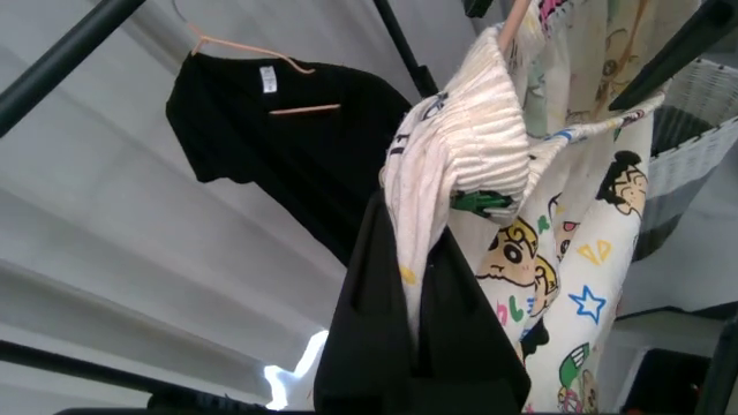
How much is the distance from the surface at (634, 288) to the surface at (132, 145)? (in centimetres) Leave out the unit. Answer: 129.9
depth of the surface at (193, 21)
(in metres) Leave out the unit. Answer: 0.838
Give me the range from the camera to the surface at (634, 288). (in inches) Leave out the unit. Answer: 38.8
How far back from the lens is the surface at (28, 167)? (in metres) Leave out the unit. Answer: 0.747
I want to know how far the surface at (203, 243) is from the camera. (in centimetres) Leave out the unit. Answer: 104.0
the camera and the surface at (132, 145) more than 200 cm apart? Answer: no
